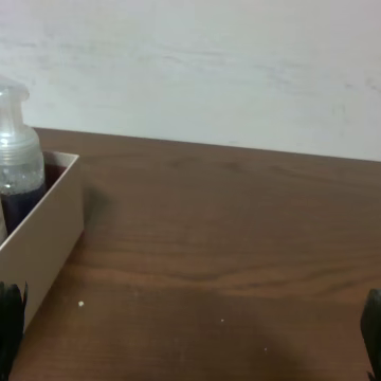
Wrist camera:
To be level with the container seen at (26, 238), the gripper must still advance 14 centimeters.
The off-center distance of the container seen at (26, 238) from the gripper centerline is 12 centimeters left.
